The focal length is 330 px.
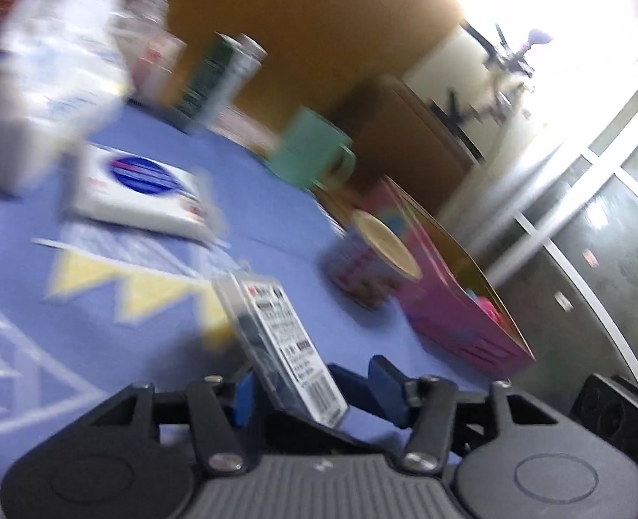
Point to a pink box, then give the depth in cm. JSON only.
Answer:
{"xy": [456, 292], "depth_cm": 31.7}

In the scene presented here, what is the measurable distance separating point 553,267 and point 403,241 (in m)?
0.436

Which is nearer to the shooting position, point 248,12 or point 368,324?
point 368,324

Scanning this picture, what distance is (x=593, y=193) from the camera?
534mm

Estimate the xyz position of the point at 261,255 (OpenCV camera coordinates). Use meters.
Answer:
(-0.043, -0.003, 0.241)

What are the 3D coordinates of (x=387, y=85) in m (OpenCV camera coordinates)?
(0.107, -0.279, 0.461)

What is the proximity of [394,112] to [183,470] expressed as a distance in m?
0.544

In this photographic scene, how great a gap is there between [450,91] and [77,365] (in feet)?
2.095

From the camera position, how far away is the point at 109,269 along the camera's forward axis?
0.135 metres

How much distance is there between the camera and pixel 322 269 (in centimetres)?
29.2

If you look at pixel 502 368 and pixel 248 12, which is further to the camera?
pixel 502 368

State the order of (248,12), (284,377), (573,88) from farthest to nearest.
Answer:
(573,88) → (248,12) → (284,377)

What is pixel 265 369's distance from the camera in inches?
4.44

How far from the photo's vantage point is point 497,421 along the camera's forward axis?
0.065m

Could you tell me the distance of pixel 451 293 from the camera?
1.044ft

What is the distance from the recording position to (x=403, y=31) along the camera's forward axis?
407 millimetres

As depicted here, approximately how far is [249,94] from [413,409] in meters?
0.458

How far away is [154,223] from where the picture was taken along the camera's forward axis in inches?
6.55
